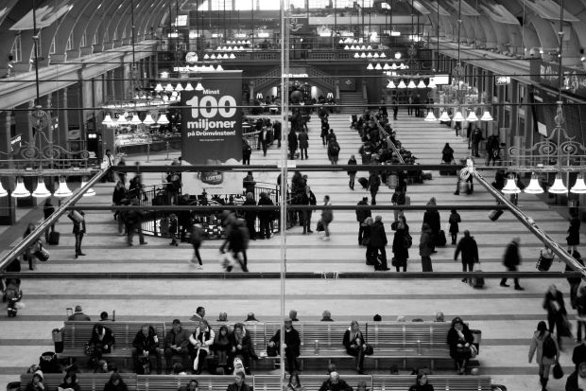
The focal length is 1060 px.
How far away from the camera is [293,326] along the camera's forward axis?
1718cm

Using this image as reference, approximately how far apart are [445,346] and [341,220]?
41.7ft

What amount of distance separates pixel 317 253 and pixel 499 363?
851cm

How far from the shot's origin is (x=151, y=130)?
149 feet

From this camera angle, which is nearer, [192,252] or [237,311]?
[237,311]

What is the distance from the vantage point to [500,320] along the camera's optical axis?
1966 cm

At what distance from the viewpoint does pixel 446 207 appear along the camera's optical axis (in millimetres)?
15695

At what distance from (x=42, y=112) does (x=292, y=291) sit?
827 centimetres

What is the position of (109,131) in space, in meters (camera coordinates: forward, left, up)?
(42.56, 7.42, 2.60)

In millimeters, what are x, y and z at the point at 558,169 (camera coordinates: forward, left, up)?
(14006, -3476, 333)

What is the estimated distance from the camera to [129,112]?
24.1 m

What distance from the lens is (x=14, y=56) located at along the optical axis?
32885 mm

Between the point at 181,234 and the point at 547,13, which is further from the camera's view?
the point at 547,13

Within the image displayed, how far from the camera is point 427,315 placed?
19255mm

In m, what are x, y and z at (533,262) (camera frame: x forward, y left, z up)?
(23.42, -5.29, -1.48)

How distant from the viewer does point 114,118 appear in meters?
26.1

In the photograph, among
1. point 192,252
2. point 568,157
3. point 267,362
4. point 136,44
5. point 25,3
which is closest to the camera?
point 568,157

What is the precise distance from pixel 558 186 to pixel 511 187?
160 cm

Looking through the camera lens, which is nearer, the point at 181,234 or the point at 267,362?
the point at 267,362

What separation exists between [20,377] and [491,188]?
8293 mm

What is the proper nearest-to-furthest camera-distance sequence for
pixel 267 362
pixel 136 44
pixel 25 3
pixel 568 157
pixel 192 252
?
pixel 568 157 → pixel 267 362 → pixel 192 252 → pixel 25 3 → pixel 136 44

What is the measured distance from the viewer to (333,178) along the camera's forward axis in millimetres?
36733

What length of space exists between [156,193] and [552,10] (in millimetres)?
12754
